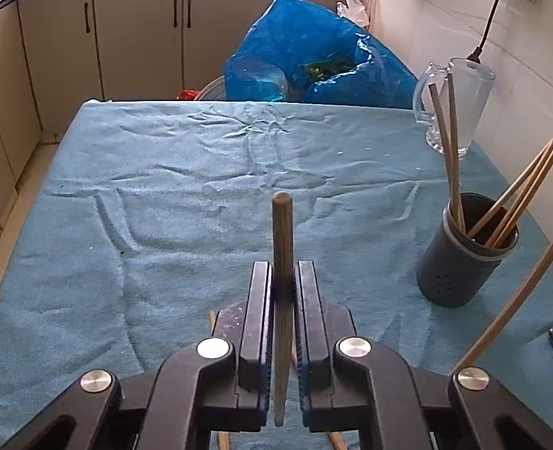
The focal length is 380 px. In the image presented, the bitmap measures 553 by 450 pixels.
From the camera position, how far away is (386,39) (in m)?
1.149

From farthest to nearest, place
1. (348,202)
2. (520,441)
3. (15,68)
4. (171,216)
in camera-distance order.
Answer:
(15,68) → (348,202) → (171,216) → (520,441)

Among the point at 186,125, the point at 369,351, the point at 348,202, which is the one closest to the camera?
the point at 369,351

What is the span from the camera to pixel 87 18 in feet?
3.986

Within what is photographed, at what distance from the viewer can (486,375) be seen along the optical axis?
2.67 inches

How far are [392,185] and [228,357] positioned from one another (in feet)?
1.544

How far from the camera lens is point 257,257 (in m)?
0.403

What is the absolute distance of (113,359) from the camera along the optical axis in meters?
0.301

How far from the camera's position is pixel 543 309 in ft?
1.236

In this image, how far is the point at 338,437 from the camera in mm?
276

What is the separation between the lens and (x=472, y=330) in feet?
1.175

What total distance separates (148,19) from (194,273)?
51.22 inches

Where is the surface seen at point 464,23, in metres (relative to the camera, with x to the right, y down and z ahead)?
(0.454, -0.470, 0.737)

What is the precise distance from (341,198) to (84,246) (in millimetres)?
316

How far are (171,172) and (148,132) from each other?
0.343ft

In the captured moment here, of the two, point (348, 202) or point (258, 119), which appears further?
point (258, 119)

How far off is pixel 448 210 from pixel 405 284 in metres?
0.100

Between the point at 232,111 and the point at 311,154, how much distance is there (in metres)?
0.159

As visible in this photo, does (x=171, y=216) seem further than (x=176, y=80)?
No

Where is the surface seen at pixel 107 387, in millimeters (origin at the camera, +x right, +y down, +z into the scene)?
(-35, 35, 70)

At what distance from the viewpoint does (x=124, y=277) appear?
362 mm

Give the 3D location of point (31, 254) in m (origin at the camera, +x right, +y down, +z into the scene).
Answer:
(-0.269, 0.041, 0.357)

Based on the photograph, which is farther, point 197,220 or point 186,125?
point 186,125
